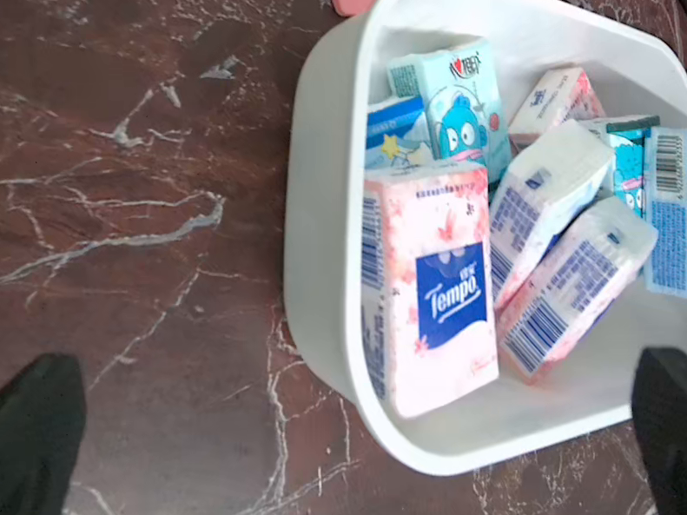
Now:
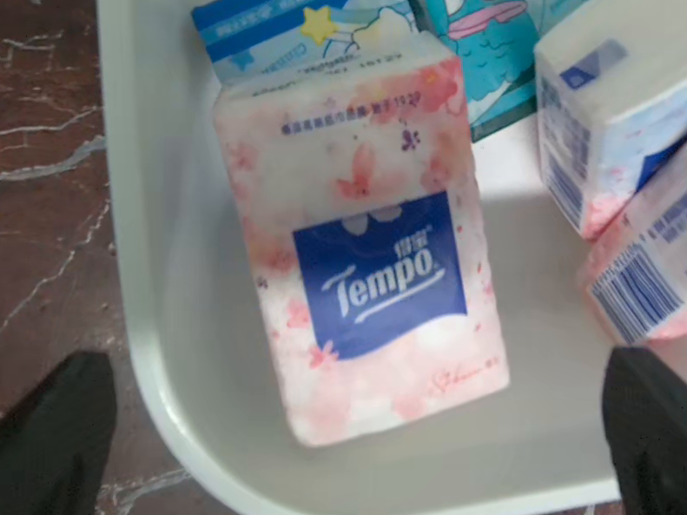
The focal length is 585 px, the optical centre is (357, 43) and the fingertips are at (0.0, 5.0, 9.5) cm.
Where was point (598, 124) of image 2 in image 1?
[544, 209]
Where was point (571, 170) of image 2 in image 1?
[507, 247]
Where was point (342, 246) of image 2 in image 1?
[437, 270]
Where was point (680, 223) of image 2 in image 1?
[567, 275]
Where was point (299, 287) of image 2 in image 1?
[414, 296]
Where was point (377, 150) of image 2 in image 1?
[456, 213]
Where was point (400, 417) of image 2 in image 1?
[454, 392]
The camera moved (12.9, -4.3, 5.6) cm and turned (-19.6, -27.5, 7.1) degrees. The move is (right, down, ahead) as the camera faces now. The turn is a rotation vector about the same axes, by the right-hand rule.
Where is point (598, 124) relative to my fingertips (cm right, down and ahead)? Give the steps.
Match in image 1: (544, 209)
Lens distortion: small
Without the rotation = (544, 209) rotated by (19.6, 27.5, -7.1) degrees = (945, -31)
Parallax in x = 945 - 598 = 347 px
Pixels from centre = 945 - 357 = 588 px
Depth = (focal length * move right - pixels from centre * move ahead) / parallax = (585 * 12.9 - 588 * 5.6) / 347 = (7546.5 - 3292.8) / 347 = 4253.7 / 347 = 12.3 cm
Right of the camera = (x - centre x) * depth / focal length = (598 - 357) * 12.3 / 585 = 5.1 cm
Down from the camera = (y - centre y) * depth / focal length = (124 - 43) * 12.3 / 585 = 1.7 cm
From the fingertips = (right, down, depth) - fingertips = (5.1, 1.7, 12.3) - (0.0, 5.0, 9.5) = (5.1, -3.3, 2.8) cm
If I closed now, would that point be between the fingertips? no
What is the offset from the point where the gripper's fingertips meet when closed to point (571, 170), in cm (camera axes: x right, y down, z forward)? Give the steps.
Match in image 1: (507, 247)
Lens distortion: small
Without the rotation = (507, 247) rotated by (19.6, 27.5, -7.1) degrees = (879, 19)
Parallax in x = 879 - 571 = 308 px
Pixels from centre = 879 - 357 = 522 px
Depth = (focal length * move right - pixels from centre * move ahead) / parallax = (585 * 12.9 - 522 * 5.6) / 308 = (7546.5 - 2923.2) / 308 = 4623.3 / 308 = 15.0 cm
Right of the camera ≈ 5.5 cm
Down from the camera ≈ 3.1 cm
From the fingertips = (right, down, depth) - fingertips = (5.5, 3.1, 15.0) - (0.0, 5.0, 9.5) = (5.5, -1.9, 5.5) cm
If I closed now, would that point be between the fingertips? no
